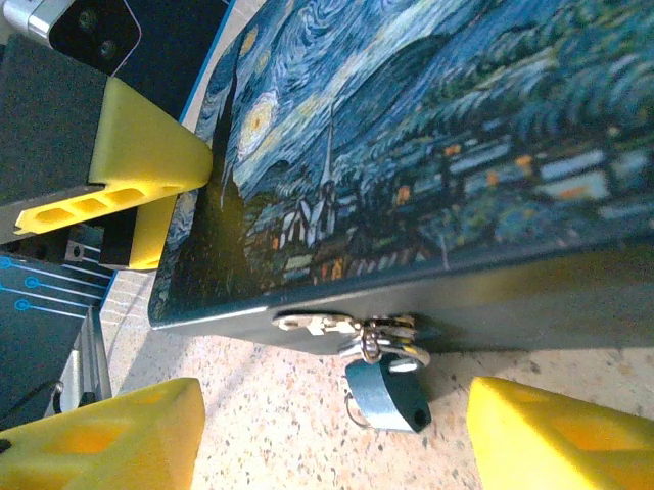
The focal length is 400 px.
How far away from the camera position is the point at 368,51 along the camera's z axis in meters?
0.09

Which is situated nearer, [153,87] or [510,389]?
[510,389]

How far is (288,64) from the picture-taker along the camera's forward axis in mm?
118

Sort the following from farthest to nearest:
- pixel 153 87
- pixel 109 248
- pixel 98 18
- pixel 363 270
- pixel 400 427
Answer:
1. pixel 153 87
2. pixel 109 248
3. pixel 98 18
4. pixel 400 427
5. pixel 363 270

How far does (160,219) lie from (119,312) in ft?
1.08

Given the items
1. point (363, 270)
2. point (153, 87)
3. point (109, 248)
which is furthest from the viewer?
point (153, 87)

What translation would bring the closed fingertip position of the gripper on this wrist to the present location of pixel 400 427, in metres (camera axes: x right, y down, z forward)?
(0.020, 0.018, 0.025)

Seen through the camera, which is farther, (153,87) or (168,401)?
(153,87)

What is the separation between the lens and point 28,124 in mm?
114

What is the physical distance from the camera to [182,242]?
139 millimetres

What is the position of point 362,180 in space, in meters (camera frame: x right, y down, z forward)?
(0.006, -0.013, 0.073)

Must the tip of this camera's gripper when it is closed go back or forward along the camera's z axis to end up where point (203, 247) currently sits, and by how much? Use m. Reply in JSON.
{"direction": "forward", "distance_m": 0.029}

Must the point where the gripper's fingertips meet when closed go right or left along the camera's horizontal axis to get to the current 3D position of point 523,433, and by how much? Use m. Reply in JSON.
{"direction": "right", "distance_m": 0.032}

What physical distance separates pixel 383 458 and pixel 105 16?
22.1 cm

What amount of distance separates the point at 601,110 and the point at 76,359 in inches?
27.13

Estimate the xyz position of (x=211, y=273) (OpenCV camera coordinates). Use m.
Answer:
(-0.033, 0.007, 0.112)

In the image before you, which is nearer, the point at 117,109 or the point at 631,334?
the point at 631,334

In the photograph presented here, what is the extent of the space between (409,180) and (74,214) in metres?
0.12

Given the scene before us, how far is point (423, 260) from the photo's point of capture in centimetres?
5.6

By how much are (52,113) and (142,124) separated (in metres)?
0.02

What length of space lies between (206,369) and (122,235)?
0.342ft

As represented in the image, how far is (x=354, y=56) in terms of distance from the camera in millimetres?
91

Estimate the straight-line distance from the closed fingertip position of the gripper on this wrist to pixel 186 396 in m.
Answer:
0.03

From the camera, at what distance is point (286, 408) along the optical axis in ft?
0.61

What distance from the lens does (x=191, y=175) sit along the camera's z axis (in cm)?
13.5

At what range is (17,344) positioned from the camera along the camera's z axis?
1.924ft

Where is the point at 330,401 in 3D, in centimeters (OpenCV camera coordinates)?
(0.1, 6.3, 16.6)
